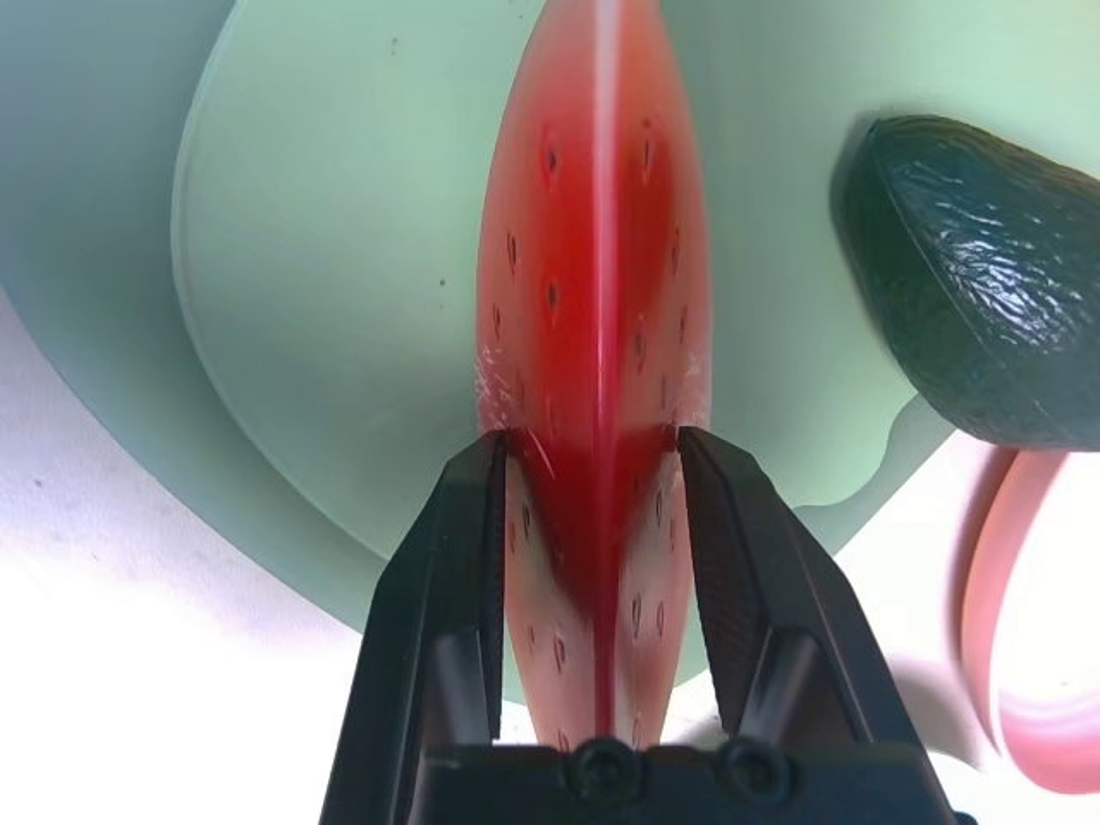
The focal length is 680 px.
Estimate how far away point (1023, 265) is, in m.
0.137
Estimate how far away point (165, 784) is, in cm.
14.5
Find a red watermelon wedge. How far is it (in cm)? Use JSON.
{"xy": [593, 267], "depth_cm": 9.3}
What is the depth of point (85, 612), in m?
0.129
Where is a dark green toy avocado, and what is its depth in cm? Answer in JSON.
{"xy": [971, 236], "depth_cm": 13.9}
